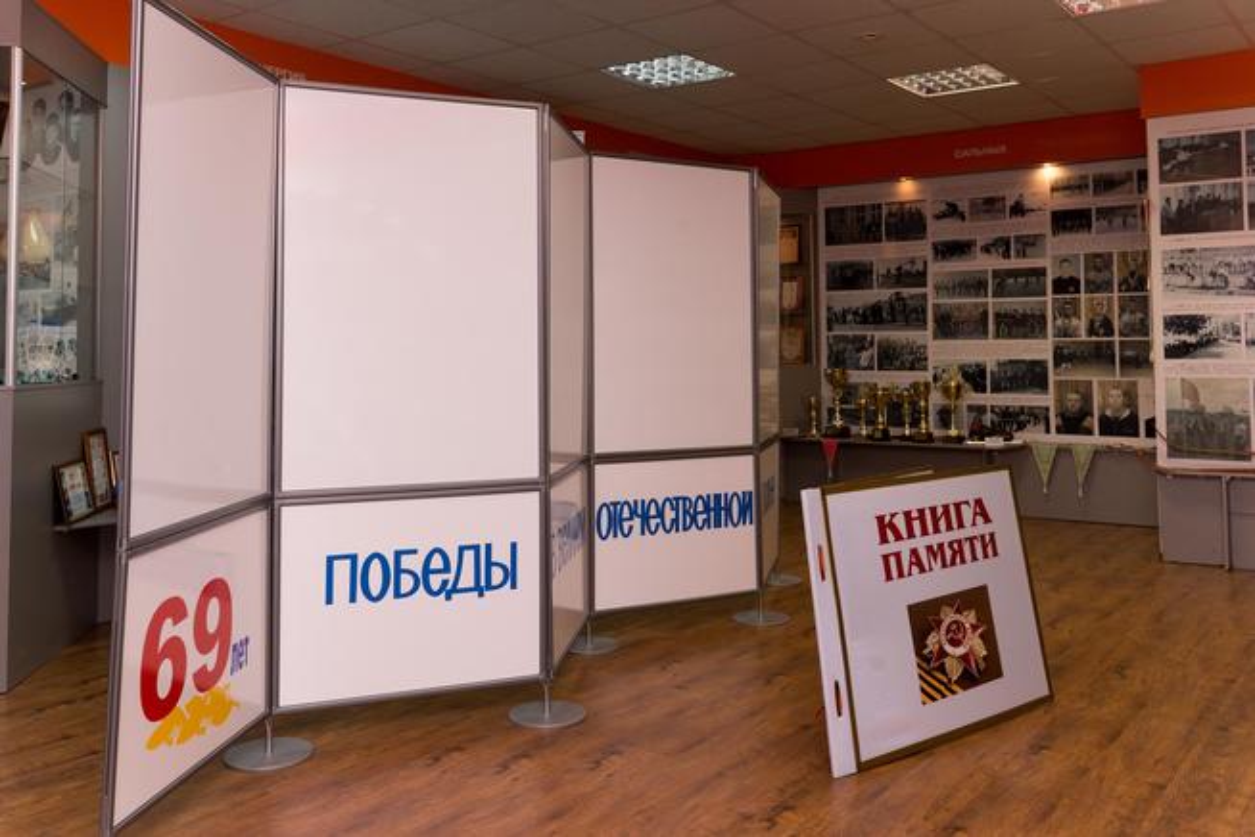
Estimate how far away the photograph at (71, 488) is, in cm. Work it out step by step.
Edges: (64, 463), (77, 522)
Actual span ≈ 25.4 cm
Span in the image = √((77 − 64)² + (522 − 463)²) = 60 px
Focal length ≈ 1050 px
Distance from the camera = focal length × actual span / span in the image = 1050 × 25.4 / 60 = 444.5 cm
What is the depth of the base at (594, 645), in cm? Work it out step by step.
Edges: (572, 645), (620, 645)
Actual span ≈ 18.8 cm
Span in the image = 620 − 572 = 48 px
Distance from the camera = focal length × actual span / span in the image = 1050 × 18.8 / 48 = 411.2 cm
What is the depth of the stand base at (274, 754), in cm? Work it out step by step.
Edges: (222, 758), (313, 751)
Actual span ≈ 28.4 cm
Span in the image = √((313 − 222)² + (758 − 751)²) = 91 px
Distance from the camera = focal length × actual span / span in the image = 1050 × 28.4 / 91 = 327.7 cm
